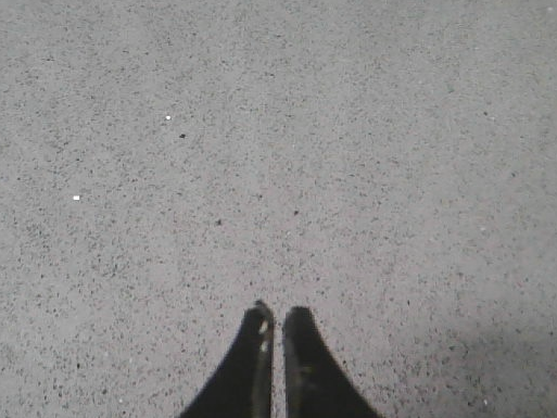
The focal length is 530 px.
Q1. what depth is pixel x=103, y=156 at
Use inches.
A1. 17.6 inches

Q2. If I'm looking through this camera, how far away is pixel x=32, y=220, in inches?
A2. 16.5 inches

Q3. In this picture, how far from the camera is pixel x=36, y=252, in inches?
A3. 16.0 inches

Q4. Quick one: pixel x=153, y=210 nearer the lens than pixel x=38, y=7?
A4. Yes

Q5. How far is pixel x=153, y=210 from pixel x=32, y=220, in inches?
A5. 3.8 inches

Q6. For this image, determine the depth of pixel x=366, y=5. Use inches.
A6. 20.3 inches

Q7. I'd like to know the distance between pixel x=223, y=40 and pixel x=366, y=5. Use inches.
A7. 5.6 inches

